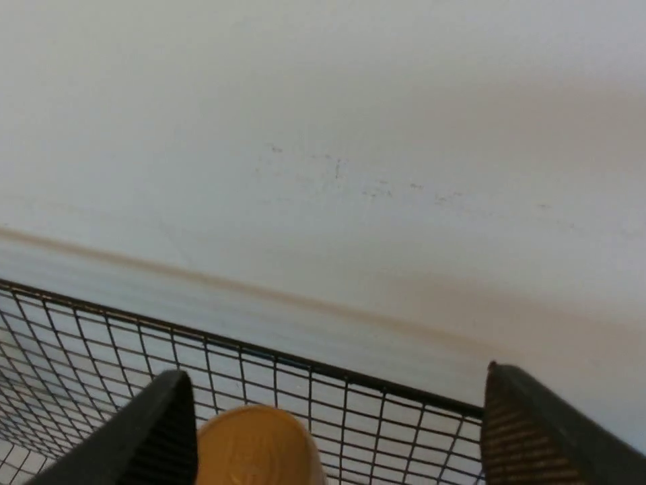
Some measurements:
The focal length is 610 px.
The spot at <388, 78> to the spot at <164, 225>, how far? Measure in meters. 0.125 m
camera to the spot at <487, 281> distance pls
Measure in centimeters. 23.3 cm
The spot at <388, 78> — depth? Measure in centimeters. 18.3 cm
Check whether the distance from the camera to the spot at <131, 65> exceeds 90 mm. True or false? true
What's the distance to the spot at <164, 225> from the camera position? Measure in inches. 10.3 in
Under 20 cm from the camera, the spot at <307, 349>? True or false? false
